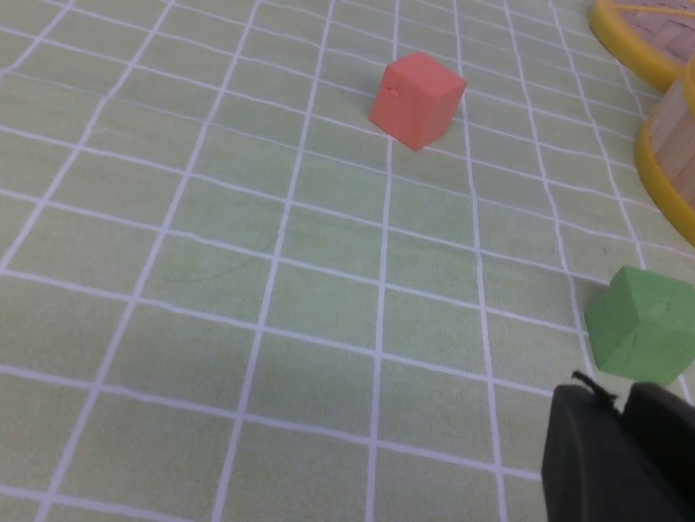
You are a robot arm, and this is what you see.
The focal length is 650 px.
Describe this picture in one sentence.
A red block and a green block sit on a pale green surface with a grid of light lines, with part of a yellow-rimmed object at the upper right and a dark gripper at the lower right.
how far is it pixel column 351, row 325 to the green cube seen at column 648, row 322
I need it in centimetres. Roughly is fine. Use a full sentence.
Going straight from pixel column 351, row 325 to the green cube seen at column 648, row 322 covers 12 centimetres.
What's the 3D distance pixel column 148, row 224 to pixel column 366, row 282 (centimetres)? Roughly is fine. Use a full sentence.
The vector from pixel column 148, row 224 to pixel column 366, row 282 has a length of 10 centimetres.
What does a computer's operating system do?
It manages the computer's hardware and lets other programs run on it.
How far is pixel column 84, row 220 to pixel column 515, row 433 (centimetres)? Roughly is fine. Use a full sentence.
The distance separating pixel column 84, row 220 and pixel column 515, row 433 is roughly 19 centimetres.
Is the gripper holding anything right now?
No, the gripper doesn't appear to be holding anything.
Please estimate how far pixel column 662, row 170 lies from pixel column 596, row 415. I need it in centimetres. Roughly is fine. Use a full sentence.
The distance from pixel column 662, row 170 to pixel column 596, row 415 is 35 centimetres.
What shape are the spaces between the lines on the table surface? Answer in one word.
Square
